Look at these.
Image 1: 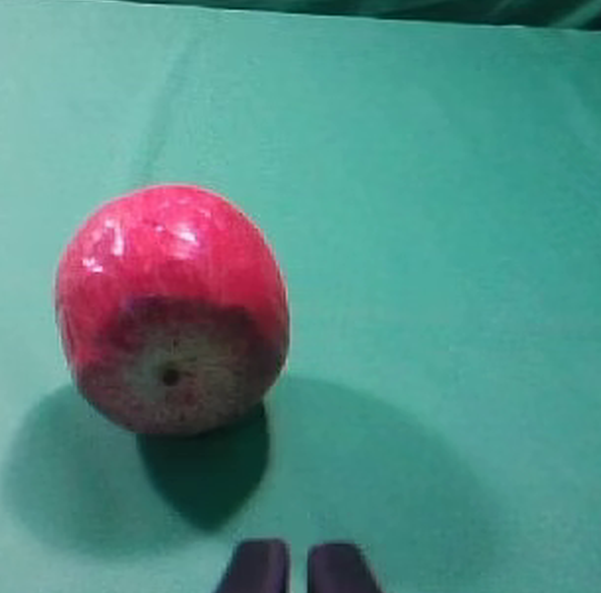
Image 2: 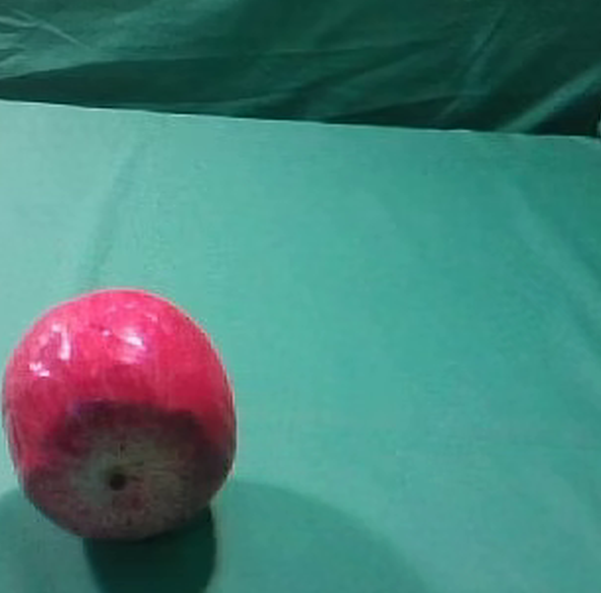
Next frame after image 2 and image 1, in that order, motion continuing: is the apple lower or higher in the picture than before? higher
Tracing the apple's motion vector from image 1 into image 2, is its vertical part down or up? down
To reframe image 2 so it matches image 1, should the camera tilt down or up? down
